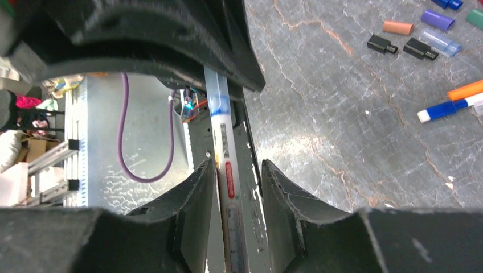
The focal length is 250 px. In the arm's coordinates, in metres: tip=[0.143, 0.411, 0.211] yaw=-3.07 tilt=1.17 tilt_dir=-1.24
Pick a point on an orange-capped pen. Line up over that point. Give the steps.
Orange-capped pen: at (471, 89)
Where the gripper would land: (318, 178)
Error right in the picture ≈ 0.159 m
Error up in the picture ≈ 0.083 m
Picture right, in the arm's axes = (cos(yaw), sin(yaw)) = (cos(-3.07), sin(-3.07)) = (-0.997, -0.072)
Picture up, in the arm's axes = (-sin(yaw), cos(yaw)) = (0.072, -0.997)
Move = error right · picture right + error up · picture up = 0.159 · (-0.997, -0.072) + 0.083 · (0.072, -0.997) = (-0.153, -0.094) m
Goal = tip + move = (0.143, 0.411) + (-0.153, -0.094) = (-0.010, 0.317) m
Distance to move = √((-0.153)² + (-0.094)²) = 0.180 m
Lined up already (within 0.02 m)? 0.180 ≥ 0.02, so no
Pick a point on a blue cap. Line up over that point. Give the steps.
Blue cap: at (445, 45)
Where the gripper would land: (318, 178)
Error right in the picture ≈ 0.146 m
Error up in the picture ≈ 0.135 m
Picture right, in the arm's axes = (cos(yaw), sin(yaw)) = (cos(-3.07), sin(-3.07)) = (-0.997, -0.072)
Picture up, in the arm's axes = (-sin(yaw), cos(yaw)) = (0.072, -0.997)
Move = error right · picture right + error up · picture up = 0.146 · (-0.997, -0.072) + 0.135 · (0.072, -0.997) = (-0.136, -0.145) m
Goal = tip + move = (0.143, 0.411) + (-0.136, -0.145) = (0.007, 0.266) m
Distance to move = √((-0.136)² + (-0.145)²) = 0.199 m
Lined up already (within 0.02 m)? 0.199 ≥ 0.02, so no
